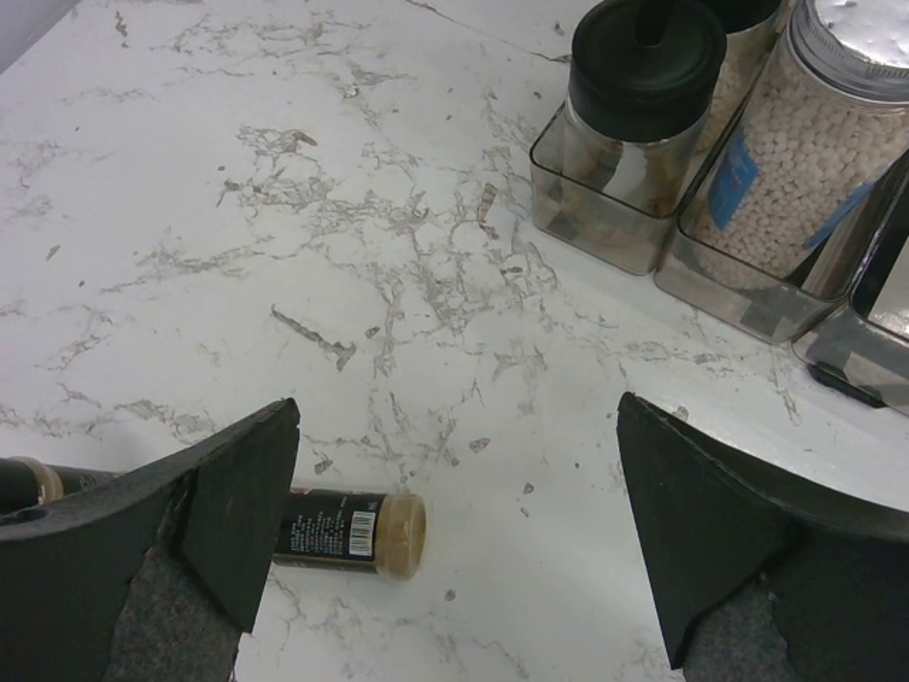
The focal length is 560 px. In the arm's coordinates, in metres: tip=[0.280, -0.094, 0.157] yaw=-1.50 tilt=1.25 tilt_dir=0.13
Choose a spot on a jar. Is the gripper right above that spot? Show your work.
Jar: at (821, 128)
Where the gripper would land: (512, 481)
Gap right in the image ≈ 0.125 m
Gap up in the image ≈ 0.102 m
Image right, in the arm's axes = (cos(yaw), sin(yaw)) = (cos(-1.50), sin(-1.50)) = (0.071, -0.997)
Image up, in the arm's axes = (-sin(yaw), cos(yaw)) = (0.997, 0.071)
Move = gap right · image right + gap up · image up = 0.125 · (0.071, -0.997) + 0.102 · (0.997, 0.071) = (0.111, -0.117) m
Target = tip + move = (0.280, -0.094) + (0.111, -0.117) = (0.391, -0.211) m
Length of the move = √(0.111² + (-0.117)²) = 0.161 m
Lined up (within 0.02 m)? 0.161 ≥ 0.02, so no
